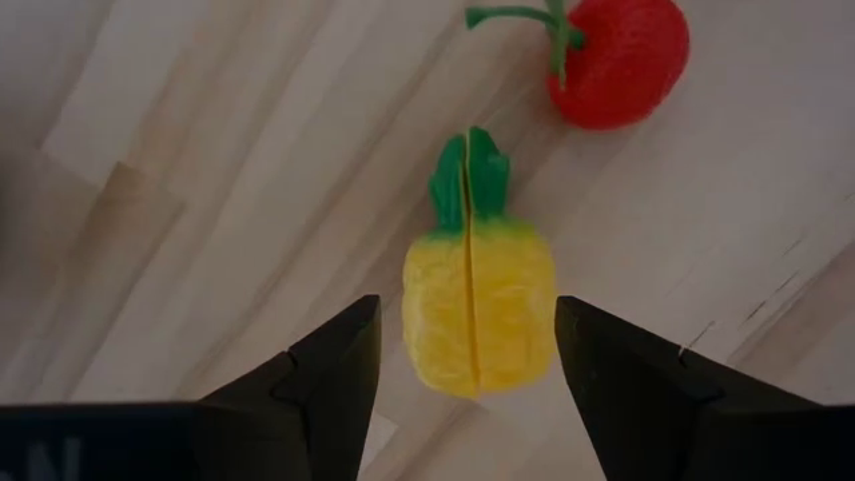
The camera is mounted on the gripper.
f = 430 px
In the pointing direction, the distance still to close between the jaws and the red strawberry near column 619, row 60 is 2.8 centimetres.
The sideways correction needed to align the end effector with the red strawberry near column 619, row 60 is 4.0 centimetres to the right.
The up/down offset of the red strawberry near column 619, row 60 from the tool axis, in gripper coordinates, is 6.2 centimetres up.
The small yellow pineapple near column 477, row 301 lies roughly 0.8 centimetres from the fingertips.
